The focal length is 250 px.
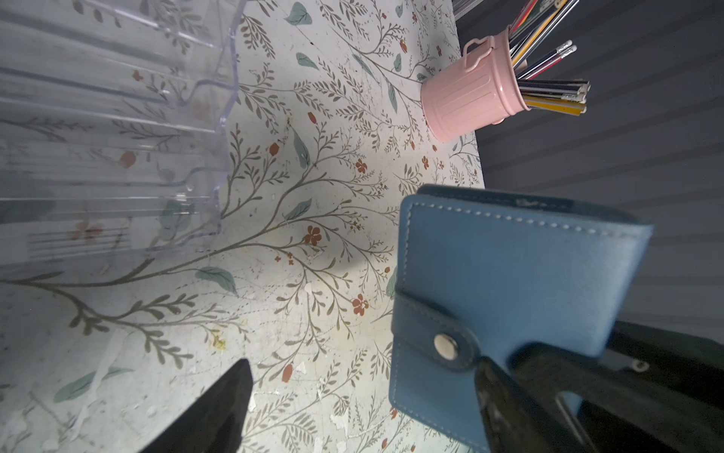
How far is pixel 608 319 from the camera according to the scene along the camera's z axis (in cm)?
7.9

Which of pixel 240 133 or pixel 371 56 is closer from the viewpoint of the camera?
pixel 240 133

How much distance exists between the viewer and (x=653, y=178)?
0.386m

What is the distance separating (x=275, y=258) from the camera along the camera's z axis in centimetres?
18.2

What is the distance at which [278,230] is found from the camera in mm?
186

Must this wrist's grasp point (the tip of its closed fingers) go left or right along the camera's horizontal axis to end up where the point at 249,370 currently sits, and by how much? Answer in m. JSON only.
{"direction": "left", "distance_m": 0.041}

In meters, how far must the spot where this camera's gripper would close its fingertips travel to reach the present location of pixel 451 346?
0.035

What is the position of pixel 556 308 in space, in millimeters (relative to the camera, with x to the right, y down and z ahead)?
(63, 25, 82)

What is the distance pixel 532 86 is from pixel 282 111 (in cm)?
27.4

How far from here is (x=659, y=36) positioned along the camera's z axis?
369 mm

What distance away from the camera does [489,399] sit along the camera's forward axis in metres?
0.084

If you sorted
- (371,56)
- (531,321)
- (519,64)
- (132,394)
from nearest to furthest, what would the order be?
(531,321), (132,394), (371,56), (519,64)

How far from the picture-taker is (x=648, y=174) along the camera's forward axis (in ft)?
1.278

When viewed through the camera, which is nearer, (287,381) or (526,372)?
(526,372)

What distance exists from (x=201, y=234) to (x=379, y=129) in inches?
8.14

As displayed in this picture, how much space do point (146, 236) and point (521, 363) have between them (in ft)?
0.594

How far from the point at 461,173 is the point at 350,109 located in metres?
0.249

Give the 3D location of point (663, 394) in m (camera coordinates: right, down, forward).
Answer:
(0.091, 0.047, 0.076)

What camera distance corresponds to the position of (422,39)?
0.389m

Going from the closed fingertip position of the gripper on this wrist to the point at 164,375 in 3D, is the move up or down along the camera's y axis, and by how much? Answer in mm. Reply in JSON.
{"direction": "down", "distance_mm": 22}

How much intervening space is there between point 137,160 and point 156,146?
1.2cm

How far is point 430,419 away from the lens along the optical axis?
0.385 ft

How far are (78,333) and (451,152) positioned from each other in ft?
1.420

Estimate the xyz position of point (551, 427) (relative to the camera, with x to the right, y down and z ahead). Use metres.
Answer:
(0.047, 0.047, 0.063)

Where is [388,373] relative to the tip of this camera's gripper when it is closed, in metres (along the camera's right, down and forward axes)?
(0.026, 0.082, 0.152)

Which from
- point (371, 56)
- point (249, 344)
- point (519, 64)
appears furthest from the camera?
point (519, 64)

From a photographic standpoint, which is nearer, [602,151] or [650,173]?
[650,173]
